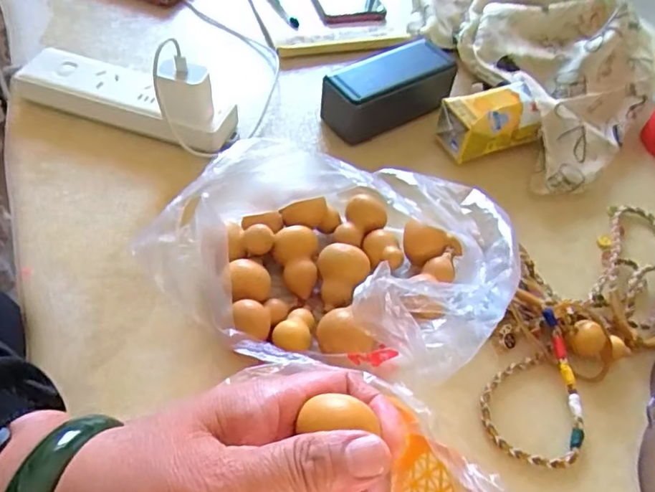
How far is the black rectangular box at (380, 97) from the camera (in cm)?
54.1
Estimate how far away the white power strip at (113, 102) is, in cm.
50.7
